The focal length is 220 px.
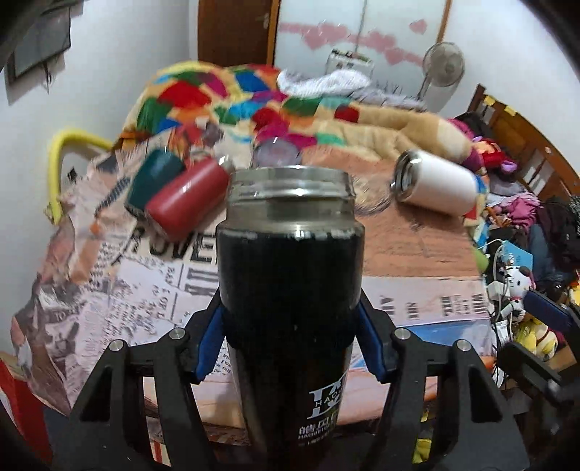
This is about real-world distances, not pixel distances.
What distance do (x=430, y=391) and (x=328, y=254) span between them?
23.8 cm

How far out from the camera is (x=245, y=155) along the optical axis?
0.472m

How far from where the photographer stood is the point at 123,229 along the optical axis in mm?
365

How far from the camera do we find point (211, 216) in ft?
0.900

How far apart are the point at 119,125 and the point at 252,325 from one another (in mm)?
1752

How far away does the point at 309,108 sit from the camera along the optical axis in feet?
2.154

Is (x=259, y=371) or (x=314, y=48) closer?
(x=259, y=371)

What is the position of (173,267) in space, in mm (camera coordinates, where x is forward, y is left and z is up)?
(230, 136, -39)

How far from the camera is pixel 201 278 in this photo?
22.6 cm

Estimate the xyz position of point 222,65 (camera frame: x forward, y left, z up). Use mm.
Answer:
(1974, 806, 1976)

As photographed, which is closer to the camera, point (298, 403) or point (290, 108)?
point (298, 403)

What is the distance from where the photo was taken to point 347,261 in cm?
8.5

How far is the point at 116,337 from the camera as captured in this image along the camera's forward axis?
17.0 centimetres

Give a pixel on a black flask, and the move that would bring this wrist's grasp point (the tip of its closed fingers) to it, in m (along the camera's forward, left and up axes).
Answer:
(290, 290), offset (-0.050, 0.000, 0.014)

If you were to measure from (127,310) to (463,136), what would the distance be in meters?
0.933

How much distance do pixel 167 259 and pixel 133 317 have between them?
3.24 inches

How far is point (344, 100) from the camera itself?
65.7cm

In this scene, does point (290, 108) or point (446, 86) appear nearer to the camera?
point (290, 108)

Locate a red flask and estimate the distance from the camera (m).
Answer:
[185, 199], 0.226 m
